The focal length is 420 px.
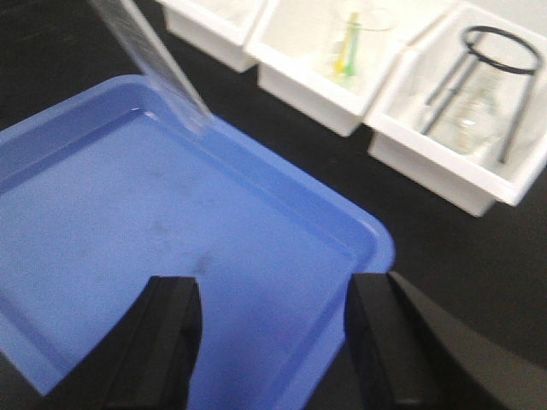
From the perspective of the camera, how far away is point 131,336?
8.7 cm

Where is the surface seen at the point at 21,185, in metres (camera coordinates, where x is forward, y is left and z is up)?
(0.373, 0.220, 0.009)

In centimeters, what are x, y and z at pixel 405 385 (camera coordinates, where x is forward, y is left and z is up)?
(7.7, -2.3, -3.4)

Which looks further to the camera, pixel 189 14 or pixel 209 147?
pixel 189 14

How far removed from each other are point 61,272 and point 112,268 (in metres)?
0.036

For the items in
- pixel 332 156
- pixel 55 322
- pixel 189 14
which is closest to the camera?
pixel 55 322

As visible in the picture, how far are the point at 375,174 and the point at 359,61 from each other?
0.148 metres

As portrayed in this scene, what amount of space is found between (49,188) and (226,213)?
0.512 ft

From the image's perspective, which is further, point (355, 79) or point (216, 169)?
point (355, 79)

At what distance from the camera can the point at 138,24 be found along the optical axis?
0.217 metres

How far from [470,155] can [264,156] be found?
251 millimetres

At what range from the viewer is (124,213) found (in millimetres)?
373

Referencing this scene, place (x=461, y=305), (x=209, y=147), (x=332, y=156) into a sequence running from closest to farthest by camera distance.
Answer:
(x=461, y=305)
(x=209, y=147)
(x=332, y=156)

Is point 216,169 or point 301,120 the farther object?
point 301,120

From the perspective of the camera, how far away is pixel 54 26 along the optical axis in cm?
54.0

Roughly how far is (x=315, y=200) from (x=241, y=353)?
147 mm

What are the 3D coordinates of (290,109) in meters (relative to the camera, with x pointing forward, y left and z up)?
(0.503, -0.018, 0.102)

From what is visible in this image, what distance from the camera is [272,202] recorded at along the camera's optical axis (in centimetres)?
40.6

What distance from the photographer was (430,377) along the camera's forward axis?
3.18 inches

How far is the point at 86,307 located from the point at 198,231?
0.346ft

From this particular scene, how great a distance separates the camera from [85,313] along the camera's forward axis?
0.310 metres

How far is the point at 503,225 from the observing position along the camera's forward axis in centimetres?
43.9

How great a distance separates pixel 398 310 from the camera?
4.00 inches
